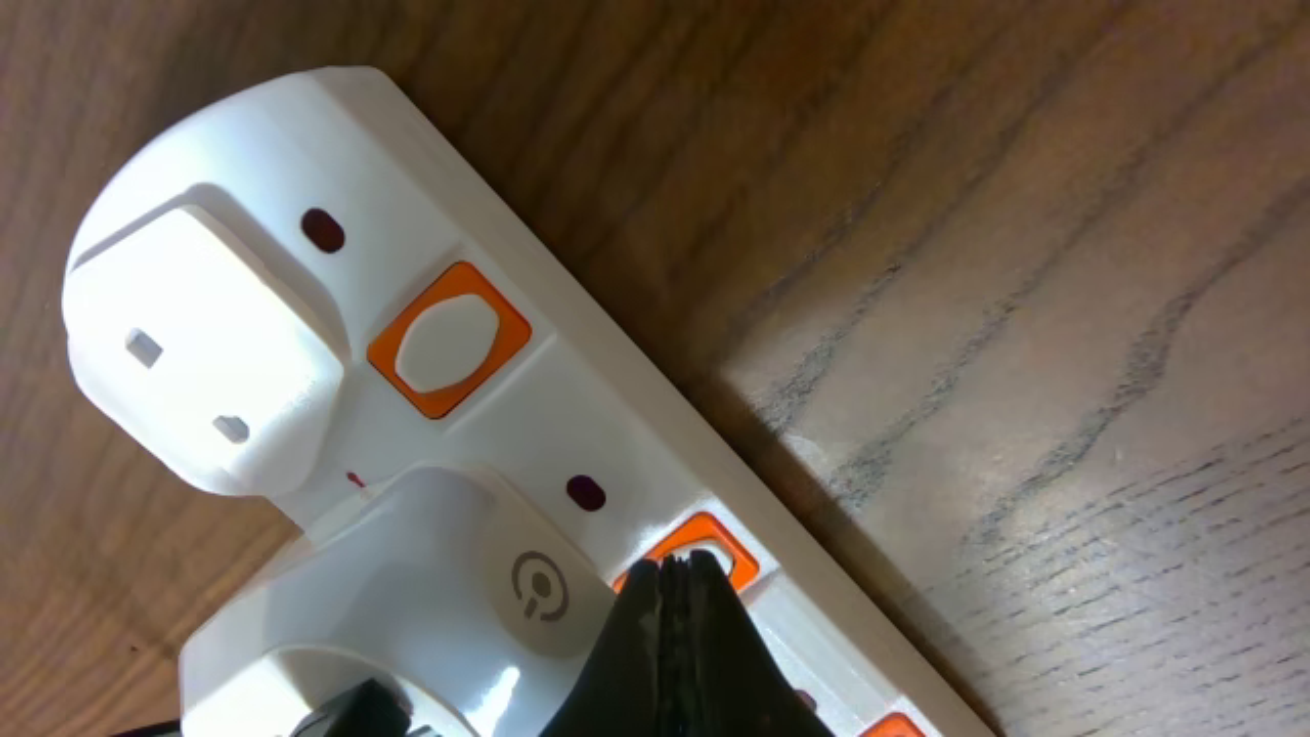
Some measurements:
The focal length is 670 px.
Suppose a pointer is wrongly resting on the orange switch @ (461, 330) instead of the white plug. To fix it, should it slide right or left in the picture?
Left

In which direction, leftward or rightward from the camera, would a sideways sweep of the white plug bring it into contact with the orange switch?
Rightward

